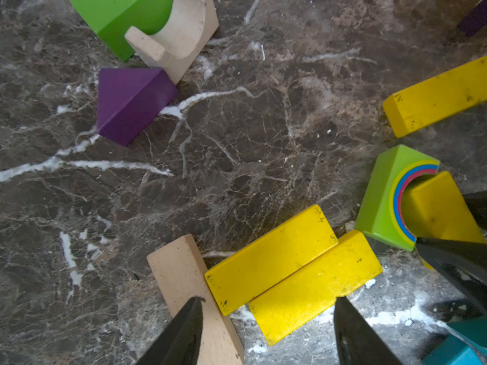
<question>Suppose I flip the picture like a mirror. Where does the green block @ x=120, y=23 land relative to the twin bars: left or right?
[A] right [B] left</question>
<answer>[A] right</answer>
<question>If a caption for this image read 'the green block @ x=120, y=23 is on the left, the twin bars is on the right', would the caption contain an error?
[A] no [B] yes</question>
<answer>[A] no</answer>
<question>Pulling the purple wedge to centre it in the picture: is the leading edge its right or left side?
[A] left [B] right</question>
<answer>[B] right</answer>
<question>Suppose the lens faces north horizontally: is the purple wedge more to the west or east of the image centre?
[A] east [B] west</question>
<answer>[B] west</answer>
